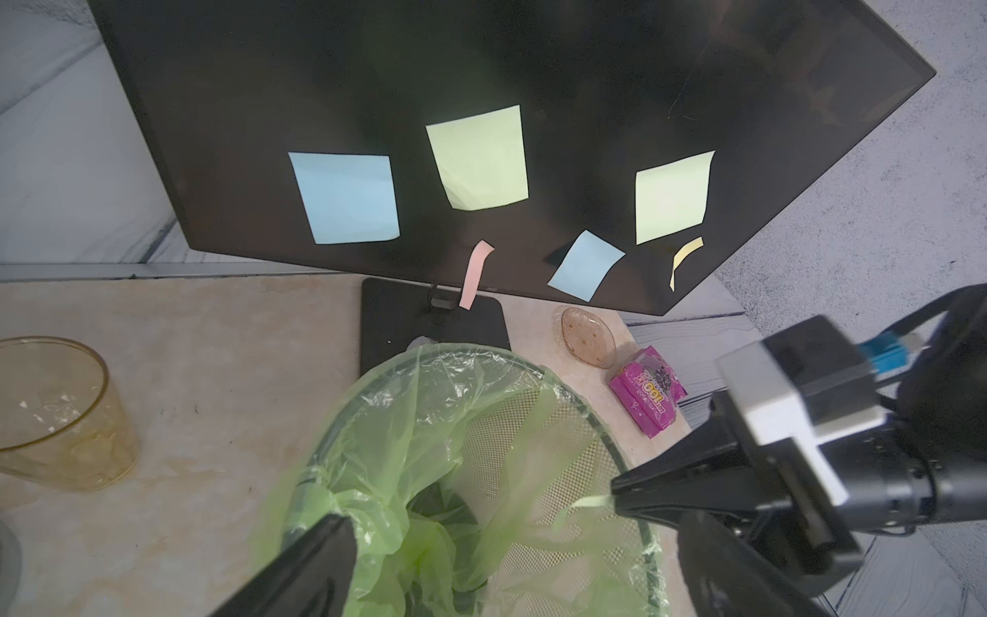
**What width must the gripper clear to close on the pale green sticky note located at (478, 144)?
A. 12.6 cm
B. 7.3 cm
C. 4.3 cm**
B. 7.3 cm

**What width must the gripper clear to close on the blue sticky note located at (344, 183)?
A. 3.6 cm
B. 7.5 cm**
B. 7.5 cm

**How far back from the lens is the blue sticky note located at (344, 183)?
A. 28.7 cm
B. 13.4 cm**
A. 28.7 cm

